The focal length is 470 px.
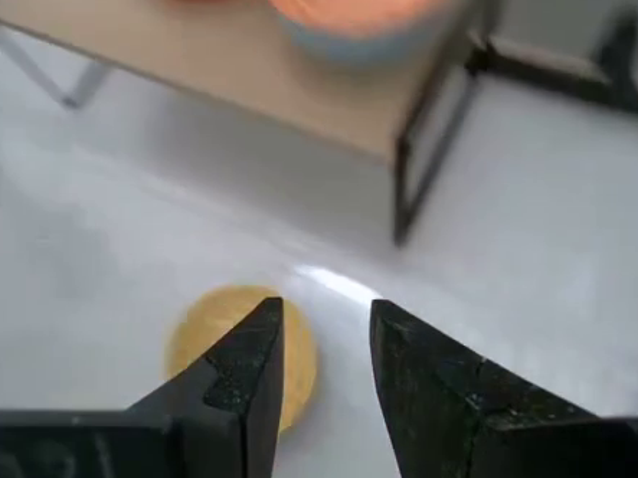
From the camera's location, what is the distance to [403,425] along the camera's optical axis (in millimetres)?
84

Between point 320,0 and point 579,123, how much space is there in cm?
32.4

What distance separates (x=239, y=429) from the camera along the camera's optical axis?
58 mm

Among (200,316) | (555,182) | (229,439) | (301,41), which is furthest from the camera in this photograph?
(555,182)

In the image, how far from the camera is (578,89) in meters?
0.453

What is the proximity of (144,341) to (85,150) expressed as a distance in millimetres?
252

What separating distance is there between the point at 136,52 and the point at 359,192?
0.238 meters

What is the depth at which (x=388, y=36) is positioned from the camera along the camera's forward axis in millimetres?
283

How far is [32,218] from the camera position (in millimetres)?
501

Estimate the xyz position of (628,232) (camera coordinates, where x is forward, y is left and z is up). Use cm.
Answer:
(42.2, -26.8, 0.6)

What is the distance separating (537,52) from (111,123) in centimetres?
47.0

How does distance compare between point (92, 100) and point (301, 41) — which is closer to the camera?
point (301, 41)

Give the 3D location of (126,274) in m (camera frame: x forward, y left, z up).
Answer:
(0.459, 0.197, -0.036)

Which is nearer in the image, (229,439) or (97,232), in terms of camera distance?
(229,439)

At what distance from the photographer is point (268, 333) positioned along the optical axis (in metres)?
0.084

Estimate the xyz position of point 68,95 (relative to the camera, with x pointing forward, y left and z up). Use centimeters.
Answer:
(56.7, 31.9, 18.2)

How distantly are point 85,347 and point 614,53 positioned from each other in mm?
568

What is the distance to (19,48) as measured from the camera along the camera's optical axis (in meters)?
0.610

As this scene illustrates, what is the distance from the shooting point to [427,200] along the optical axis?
45.6 centimetres

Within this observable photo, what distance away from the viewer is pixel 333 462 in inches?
14.65

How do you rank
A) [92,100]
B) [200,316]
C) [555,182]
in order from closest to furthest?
[200,316]
[555,182]
[92,100]

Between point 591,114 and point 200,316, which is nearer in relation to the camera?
point 200,316

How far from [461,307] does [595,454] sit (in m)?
0.388
